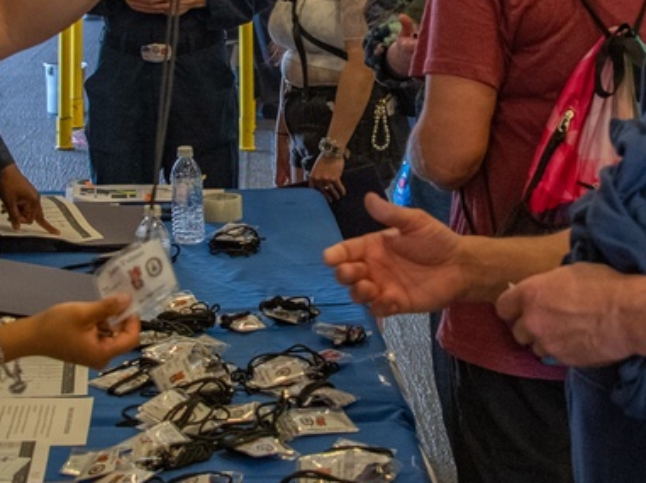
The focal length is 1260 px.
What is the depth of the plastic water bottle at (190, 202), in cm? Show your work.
Endpoints: (184, 145), (189, 245)
Real size ≈ 24.7 cm
Size in the image = √((189 − 184)² + (245 − 145)²) = 100 px
Depth = focal length × real size / size in the image = 1260 × 24.7 / 100 = 311.2 cm
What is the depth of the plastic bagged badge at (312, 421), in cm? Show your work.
Endpoints: (276, 427), (351, 420)
Real size ≈ 11.7 cm
Size in the image = √((351 − 276)² + (427 − 420)²) = 75 px
Depth = focal length × real size / size in the image = 1260 × 11.7 / 75 = 196.6 cm
